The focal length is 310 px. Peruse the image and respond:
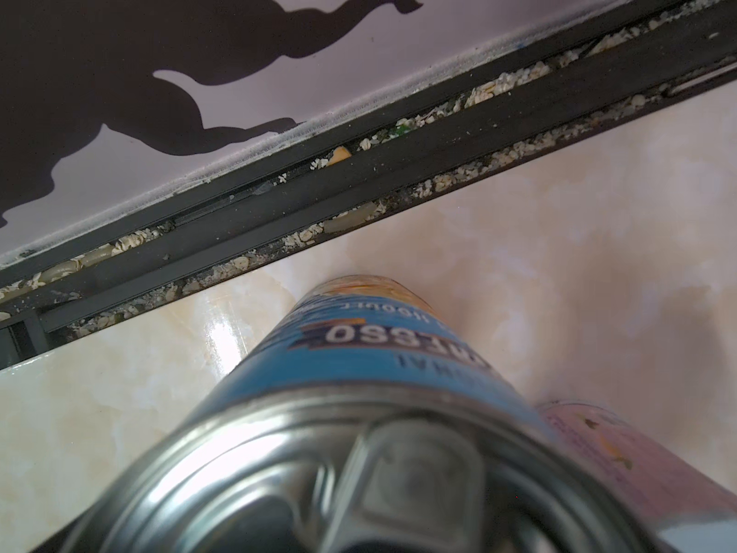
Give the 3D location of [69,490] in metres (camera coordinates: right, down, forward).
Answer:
(-0.154, 0.103, 0.154)

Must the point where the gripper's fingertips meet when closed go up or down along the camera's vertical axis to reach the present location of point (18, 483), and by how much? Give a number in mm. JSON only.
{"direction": "down", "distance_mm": 53}

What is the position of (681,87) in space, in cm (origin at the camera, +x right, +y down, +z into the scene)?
(14.5, -8.3, 14.9)

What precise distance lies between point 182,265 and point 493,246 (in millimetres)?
170

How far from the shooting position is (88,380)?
0.149 meters

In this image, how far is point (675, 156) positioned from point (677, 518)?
13.4 cm

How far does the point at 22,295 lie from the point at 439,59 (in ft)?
0.965

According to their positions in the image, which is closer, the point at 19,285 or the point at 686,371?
the point at 686,371

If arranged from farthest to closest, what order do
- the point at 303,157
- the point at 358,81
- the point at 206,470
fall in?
1. the point at 303,157
2. the point at 358,81
3. the point at 206,470

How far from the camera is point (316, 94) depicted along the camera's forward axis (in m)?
0.159

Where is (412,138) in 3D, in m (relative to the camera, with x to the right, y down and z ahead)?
(0.025, -0.077, 0.182)

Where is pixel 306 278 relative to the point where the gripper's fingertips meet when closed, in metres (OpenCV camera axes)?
(-0.023, -0.046, 0.049)

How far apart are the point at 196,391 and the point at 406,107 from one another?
0.614 ft

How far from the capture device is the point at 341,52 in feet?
0.443

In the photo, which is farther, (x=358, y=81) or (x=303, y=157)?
(x=303, y=157)

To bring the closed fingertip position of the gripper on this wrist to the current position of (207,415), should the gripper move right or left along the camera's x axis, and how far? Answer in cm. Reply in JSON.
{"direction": "left", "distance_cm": 2.0}

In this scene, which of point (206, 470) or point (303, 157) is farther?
point (303, 157)

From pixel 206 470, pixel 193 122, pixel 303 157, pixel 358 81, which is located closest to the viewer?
pixel 206 470

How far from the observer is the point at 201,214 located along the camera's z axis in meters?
0.186

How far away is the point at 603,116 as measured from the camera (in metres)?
0.159

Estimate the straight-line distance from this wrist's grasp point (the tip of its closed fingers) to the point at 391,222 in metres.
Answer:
0.087

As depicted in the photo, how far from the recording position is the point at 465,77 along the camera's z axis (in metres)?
0.183

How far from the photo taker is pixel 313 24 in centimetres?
11.3

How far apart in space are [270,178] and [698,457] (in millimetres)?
256

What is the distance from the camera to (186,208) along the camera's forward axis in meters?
0.187

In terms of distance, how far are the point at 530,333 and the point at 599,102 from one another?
4.43 inches

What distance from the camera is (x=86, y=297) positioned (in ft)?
0.546
